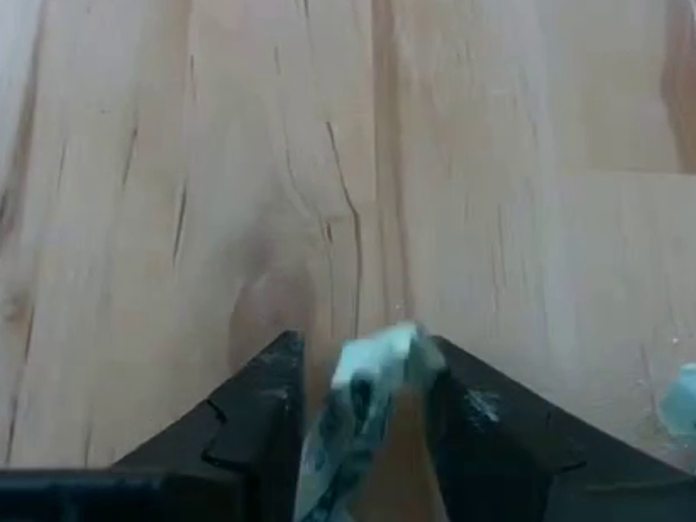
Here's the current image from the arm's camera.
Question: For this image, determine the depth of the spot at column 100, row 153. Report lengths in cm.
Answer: 11.6cm

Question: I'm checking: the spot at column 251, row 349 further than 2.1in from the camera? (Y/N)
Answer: Y

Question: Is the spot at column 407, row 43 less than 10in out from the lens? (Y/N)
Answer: Y

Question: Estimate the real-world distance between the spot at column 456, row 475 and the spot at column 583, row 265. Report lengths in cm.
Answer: 6.2cm

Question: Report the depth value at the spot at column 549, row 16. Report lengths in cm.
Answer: 14.4cm

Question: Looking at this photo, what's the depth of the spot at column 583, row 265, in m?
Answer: 0.126m

